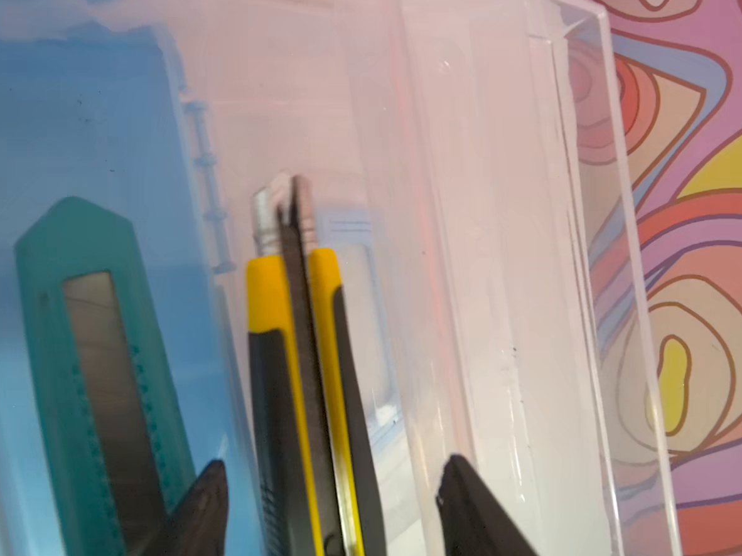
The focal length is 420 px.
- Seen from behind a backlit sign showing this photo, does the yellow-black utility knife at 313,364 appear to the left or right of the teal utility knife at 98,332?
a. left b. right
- a
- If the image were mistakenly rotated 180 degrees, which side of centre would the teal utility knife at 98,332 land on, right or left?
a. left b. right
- b
